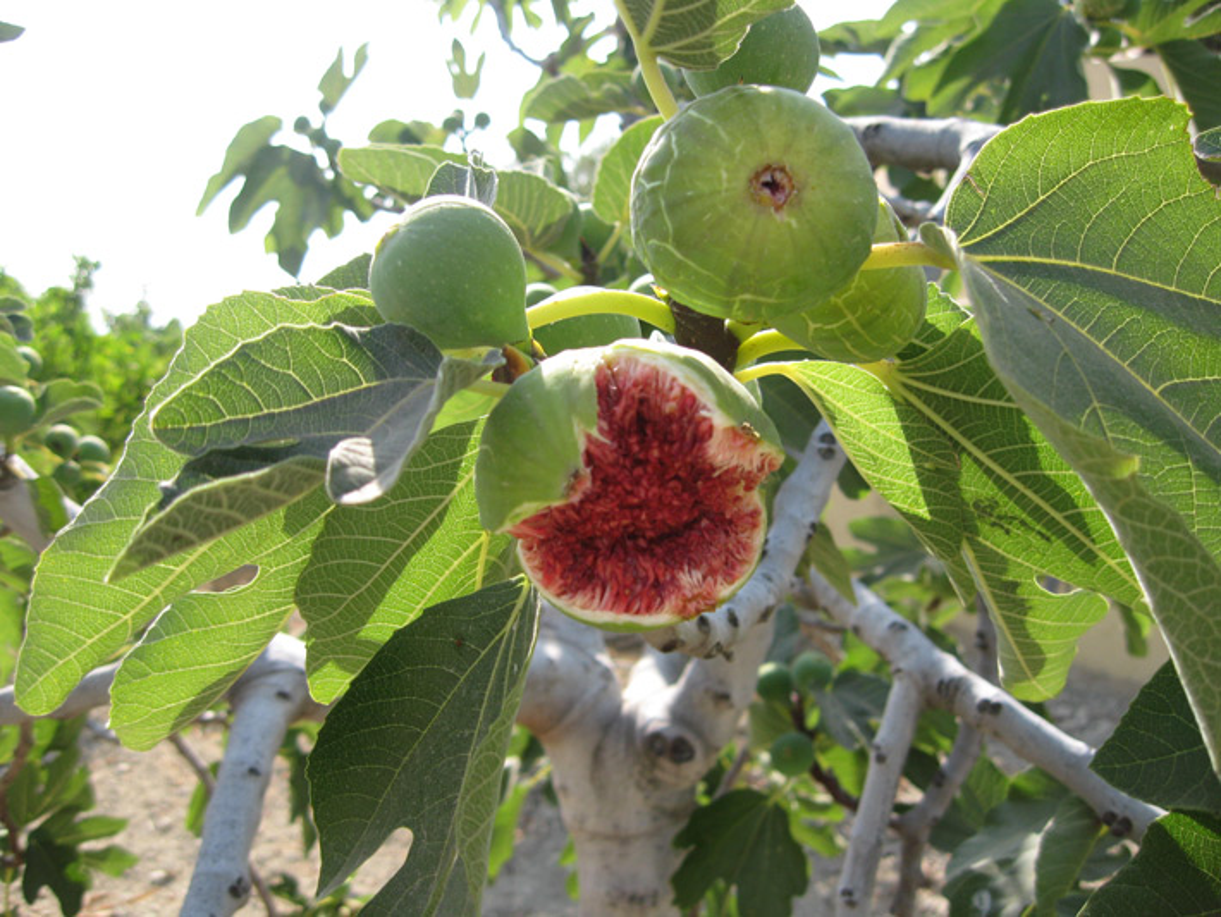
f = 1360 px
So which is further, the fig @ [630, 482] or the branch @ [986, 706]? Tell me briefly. The branch, I'd say.
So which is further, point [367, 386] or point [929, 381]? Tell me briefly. Point [929, 381], I'd say.
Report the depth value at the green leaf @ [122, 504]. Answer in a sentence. That's 24.5 cm.
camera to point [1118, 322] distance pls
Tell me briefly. Close to 24.1 cm.
